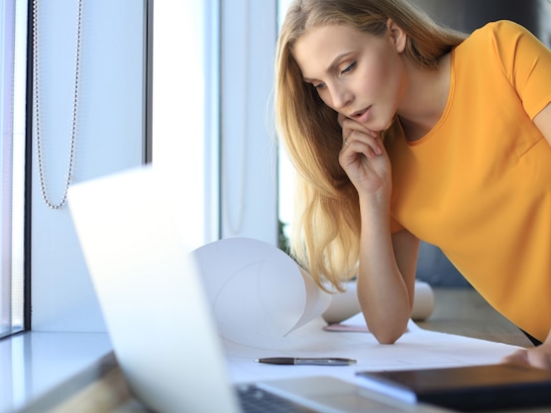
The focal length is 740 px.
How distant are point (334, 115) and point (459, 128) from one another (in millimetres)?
293

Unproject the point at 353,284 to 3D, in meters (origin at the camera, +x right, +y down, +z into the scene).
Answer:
(0.26, 0.26, 2.49)

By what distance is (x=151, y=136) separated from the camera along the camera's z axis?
51.8 inches

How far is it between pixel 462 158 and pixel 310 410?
3.00 feet

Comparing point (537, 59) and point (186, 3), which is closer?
point (537, 59)

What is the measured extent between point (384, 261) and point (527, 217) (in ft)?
1.00

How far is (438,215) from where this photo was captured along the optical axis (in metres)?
1.50

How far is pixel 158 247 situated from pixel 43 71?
0.75m

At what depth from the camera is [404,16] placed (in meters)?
1.51

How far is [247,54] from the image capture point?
326cm

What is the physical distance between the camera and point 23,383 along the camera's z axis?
2.34 feet

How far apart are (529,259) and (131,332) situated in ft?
3.28

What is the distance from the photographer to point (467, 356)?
3.87 feet

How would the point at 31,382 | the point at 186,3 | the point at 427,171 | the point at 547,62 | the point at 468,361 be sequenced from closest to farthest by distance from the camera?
the point at 31,382 < the point at 468,361 < the point at 547,62 < the point at 427,171 < the point at 186,3

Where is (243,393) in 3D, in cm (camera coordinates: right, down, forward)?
(-3, 20, 78)

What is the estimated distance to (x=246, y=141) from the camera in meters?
3.23

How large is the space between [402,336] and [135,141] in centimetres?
72

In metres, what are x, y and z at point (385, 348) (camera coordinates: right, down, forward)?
(0.20, 0.26, 1.34)

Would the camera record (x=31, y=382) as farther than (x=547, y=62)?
No

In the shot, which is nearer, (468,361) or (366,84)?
(468,361)

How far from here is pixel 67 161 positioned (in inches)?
48.0

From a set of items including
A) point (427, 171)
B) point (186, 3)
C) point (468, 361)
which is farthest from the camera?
point (186, 3)

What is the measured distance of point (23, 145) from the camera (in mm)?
1180
